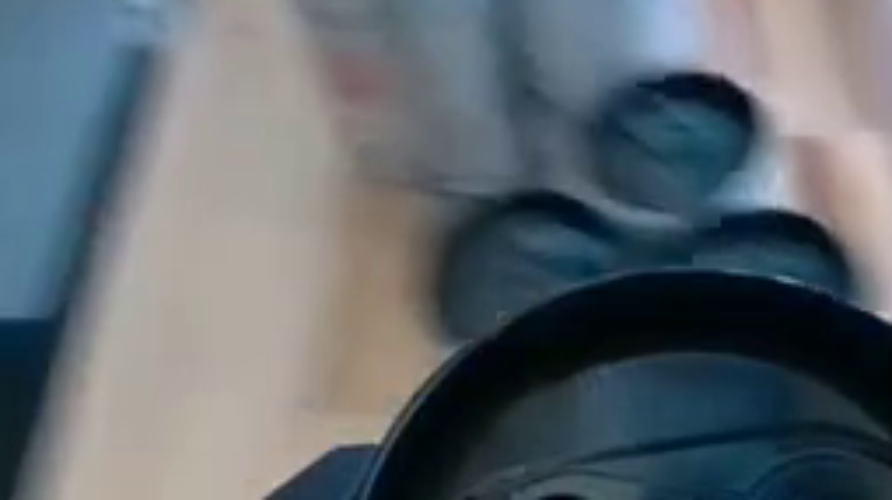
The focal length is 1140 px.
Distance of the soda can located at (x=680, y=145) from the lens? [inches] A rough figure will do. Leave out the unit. 13
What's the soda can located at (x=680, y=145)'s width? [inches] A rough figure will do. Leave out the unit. 2
